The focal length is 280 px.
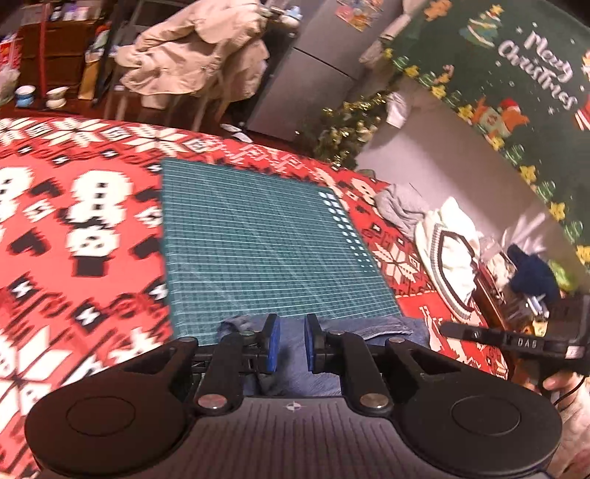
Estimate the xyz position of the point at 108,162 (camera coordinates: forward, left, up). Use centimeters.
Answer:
(24.8, 21.3, 10.8)

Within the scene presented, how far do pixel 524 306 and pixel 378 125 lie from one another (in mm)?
1183

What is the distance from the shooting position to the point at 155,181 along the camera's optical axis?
0.889ft

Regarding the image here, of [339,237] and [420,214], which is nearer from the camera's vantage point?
[339,237]

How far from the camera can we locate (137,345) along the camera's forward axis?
0.165 m

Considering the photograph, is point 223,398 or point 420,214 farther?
point 420,214

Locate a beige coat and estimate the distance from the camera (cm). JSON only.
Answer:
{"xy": [192, 63], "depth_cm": 65.5}

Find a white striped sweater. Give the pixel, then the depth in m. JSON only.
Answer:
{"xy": [450, 258], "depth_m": 0.446}

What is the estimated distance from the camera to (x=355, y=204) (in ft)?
1.544

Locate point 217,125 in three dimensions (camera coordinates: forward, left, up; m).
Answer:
(1.398, 0.440, 0.752)

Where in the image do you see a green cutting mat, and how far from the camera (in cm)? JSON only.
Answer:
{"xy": [258, 240], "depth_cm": 29.5}

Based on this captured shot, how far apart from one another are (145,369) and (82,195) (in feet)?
0.770

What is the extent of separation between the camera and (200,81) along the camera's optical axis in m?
0.703

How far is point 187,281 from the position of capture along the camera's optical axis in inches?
8.64

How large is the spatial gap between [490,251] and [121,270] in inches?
35.09

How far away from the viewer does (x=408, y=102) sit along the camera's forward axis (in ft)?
3.674

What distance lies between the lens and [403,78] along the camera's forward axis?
3.631 ft

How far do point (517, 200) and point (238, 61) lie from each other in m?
1.121

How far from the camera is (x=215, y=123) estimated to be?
1.398 m

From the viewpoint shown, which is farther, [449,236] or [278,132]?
[278,132]

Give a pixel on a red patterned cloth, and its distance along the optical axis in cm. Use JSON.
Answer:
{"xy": [74, 221], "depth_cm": 18.7}

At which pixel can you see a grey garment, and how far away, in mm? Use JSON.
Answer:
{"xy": [402, 206], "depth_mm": 508}
